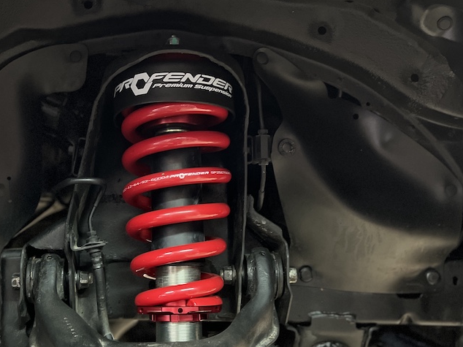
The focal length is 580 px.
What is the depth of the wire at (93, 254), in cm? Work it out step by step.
Edges: (93, 177), (104, 337)
Real size ≈ 18.6 cm
Size in pixels = √((104 - 93)² + (337 - 177)²) = 160 px
Depth = focal length · real size / size in pixels = 580 · 18.6 / 160 = 67.4 cm
